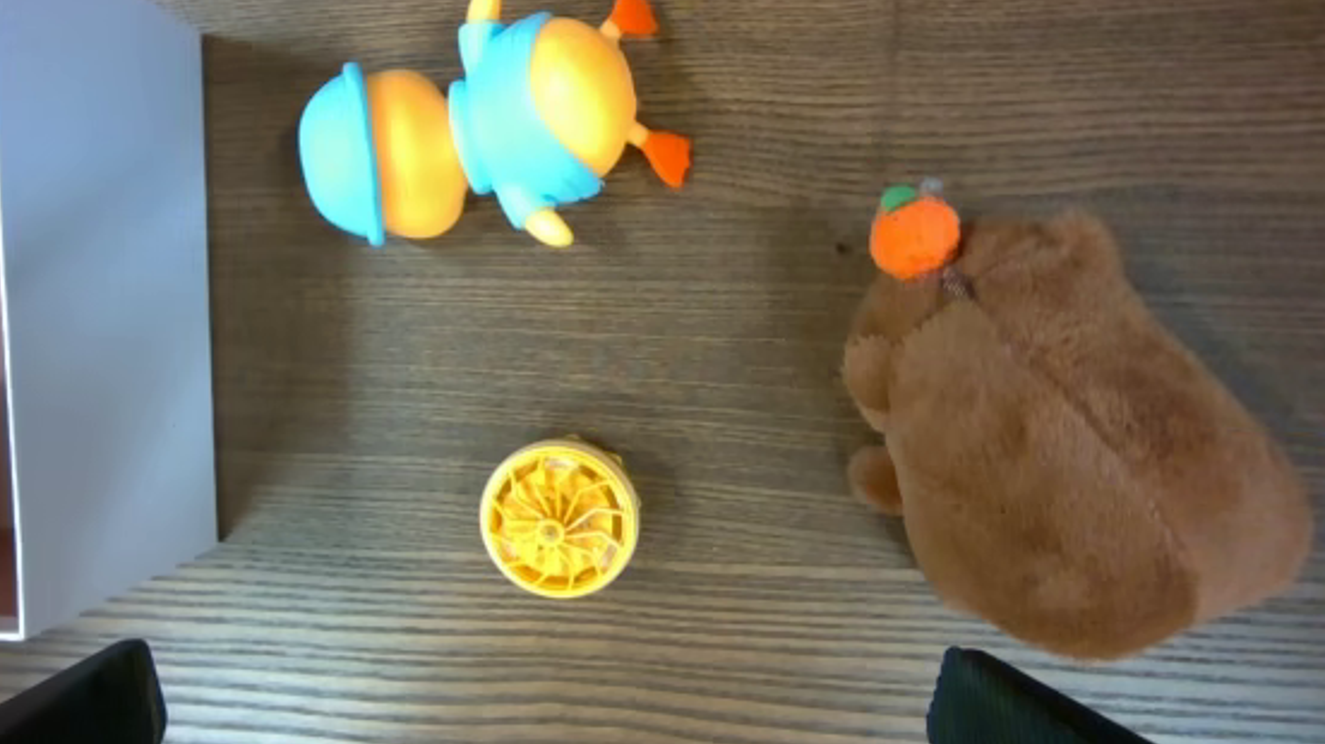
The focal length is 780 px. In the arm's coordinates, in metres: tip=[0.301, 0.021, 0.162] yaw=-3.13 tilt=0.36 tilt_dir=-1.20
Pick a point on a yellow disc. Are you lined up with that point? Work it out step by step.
Yellow disc: at (562, 502)
Spot straight below the gripper: (620, 461)
Error right in the image: about -0.017 m
Error up in the image: about -0.013 m
Image right, in the arm's axes = (cos(yaw), sin(yaw)) = (cos(-3.13), sin(-3.13)) = (-1.000, -0.012)
Image up, in the arm's axes = (-sin(yaw), cos(yaw)) = (0.012, -1.000)
Move = error right * image right + error up * image up = -0.017 * (-1.000, -0.012) + (-0.013) * (0.012, -1.000) = (0.017, 0.013) m
Target = tip + move = (0.301, 0.021) + (0.017, 0.013) = (0.318, 0.034) m
Distance to move = sqrt(0.017^2 + 0.013^2) = 0.021 m
Lined up (within 0.02 m)? 0.021 >= 0.02, so no
